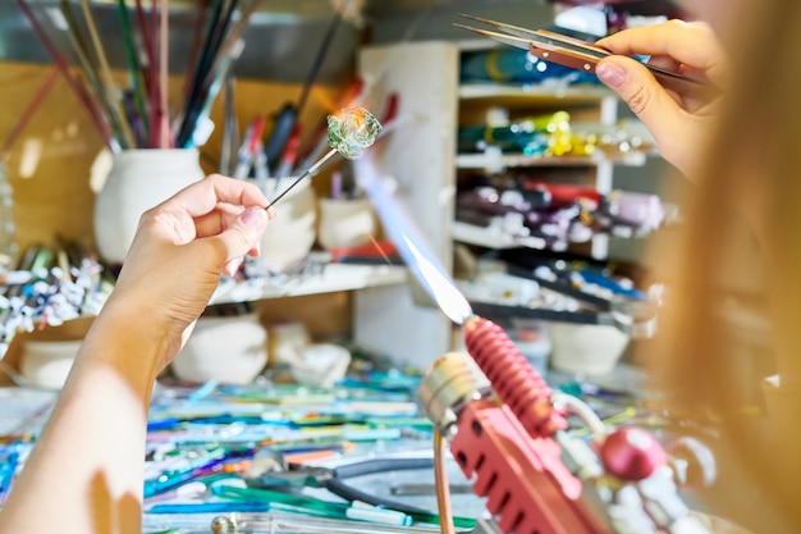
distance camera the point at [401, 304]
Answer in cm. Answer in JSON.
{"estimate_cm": 114.7}
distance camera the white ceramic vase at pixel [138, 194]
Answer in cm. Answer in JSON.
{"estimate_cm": 93.3}
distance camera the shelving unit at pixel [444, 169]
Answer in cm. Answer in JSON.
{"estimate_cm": 107.7}
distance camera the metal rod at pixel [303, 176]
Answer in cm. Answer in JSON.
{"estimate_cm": 68.7}
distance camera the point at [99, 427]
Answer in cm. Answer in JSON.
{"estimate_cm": 63.9}
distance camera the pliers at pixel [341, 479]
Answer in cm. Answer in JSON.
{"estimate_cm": 83.6}
